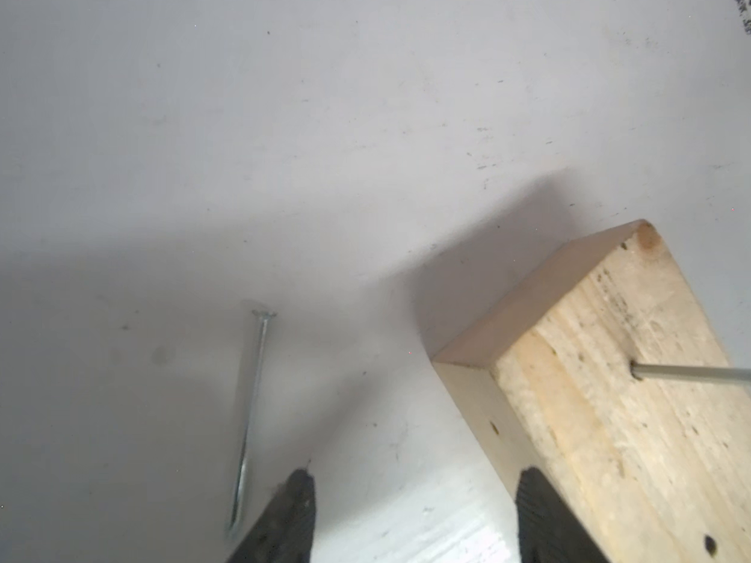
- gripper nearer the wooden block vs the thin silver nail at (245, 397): the thin silver nail
